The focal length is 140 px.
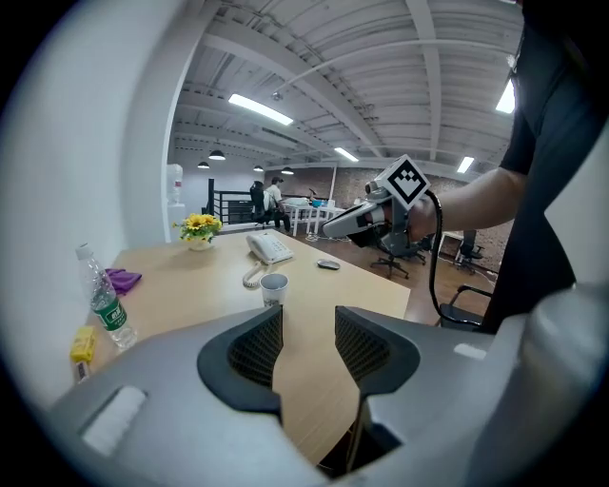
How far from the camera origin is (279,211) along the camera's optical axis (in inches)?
114.56

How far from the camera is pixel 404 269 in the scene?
7.936 feet

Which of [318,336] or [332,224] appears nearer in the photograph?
[332,224]

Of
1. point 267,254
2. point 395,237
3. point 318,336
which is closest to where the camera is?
point 395,237

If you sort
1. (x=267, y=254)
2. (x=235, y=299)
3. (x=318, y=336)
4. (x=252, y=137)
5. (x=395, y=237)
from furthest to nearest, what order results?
(x=252, y=137)
(x=267, y=254)
(x=235, y=299)
(x=318, y=336)
(x=395, y=237)

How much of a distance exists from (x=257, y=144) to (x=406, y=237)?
18.813 ft

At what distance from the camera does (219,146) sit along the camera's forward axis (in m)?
4.480

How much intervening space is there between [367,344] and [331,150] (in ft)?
18.763

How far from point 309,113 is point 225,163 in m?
3.942

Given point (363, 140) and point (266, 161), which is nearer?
point (363, 140)

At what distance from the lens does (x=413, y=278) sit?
2113mm

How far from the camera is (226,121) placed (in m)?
3.060

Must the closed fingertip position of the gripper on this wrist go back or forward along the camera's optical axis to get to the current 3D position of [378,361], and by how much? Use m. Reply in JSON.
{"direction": "back", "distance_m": 0.058}

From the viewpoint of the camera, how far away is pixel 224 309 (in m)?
0.335

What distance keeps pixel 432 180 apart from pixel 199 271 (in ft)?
18.220

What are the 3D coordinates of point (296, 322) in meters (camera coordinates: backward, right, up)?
(-0.337, -0.023, -0.211)

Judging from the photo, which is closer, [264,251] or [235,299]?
[235,299]

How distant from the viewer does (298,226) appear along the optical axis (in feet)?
14.539

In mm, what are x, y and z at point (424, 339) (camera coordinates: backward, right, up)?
(-43, 51, -42)

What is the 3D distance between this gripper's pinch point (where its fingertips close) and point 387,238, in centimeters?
19.0

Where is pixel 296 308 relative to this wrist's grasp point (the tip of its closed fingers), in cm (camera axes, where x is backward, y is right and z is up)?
(-27.5, -3.3, -14.0)

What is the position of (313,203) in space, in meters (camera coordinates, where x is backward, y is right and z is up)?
(-3.996, 0.233, 1.063)

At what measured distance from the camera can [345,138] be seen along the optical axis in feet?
12.273

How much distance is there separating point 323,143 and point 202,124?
3.883m

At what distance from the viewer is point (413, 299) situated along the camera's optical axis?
1588 millimetres

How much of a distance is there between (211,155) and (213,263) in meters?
4.583

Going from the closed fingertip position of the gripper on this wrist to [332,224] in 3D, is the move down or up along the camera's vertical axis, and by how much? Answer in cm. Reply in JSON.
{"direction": "up", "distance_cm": 8.2}
